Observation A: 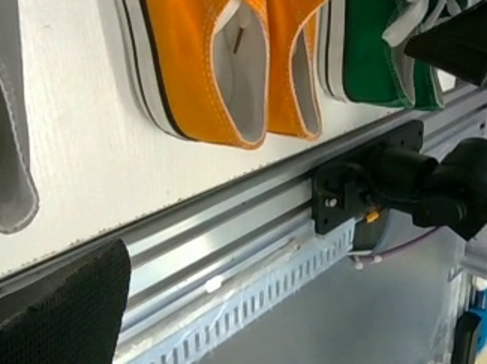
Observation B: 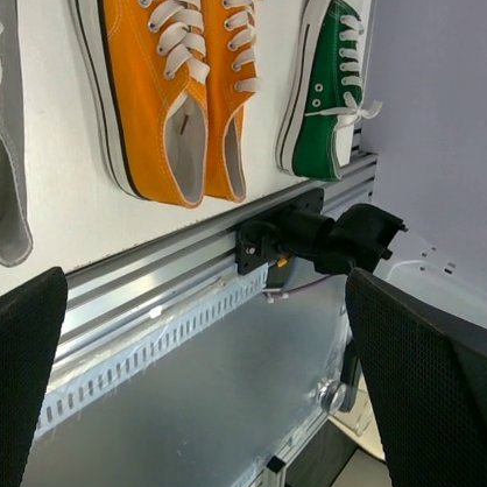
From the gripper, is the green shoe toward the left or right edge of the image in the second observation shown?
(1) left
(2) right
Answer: 2
